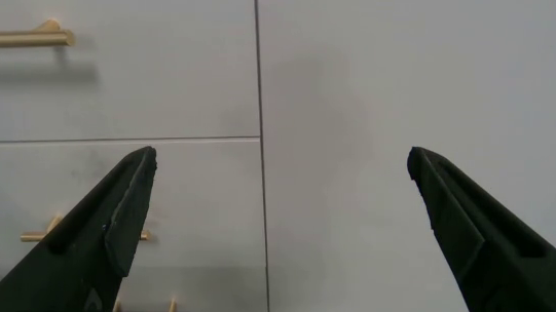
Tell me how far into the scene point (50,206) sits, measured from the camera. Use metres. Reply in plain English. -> The estimated depth of point (50,206) from the camera is 0.40 m.
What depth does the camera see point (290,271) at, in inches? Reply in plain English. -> The distance from the camera to point (290,271) is 21 in.
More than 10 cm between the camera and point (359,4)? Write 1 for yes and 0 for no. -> 1
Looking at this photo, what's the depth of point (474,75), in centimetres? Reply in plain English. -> The estimated depth of point (474,75) from the camera is 31 cm.
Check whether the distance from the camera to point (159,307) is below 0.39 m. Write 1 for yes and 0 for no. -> 0
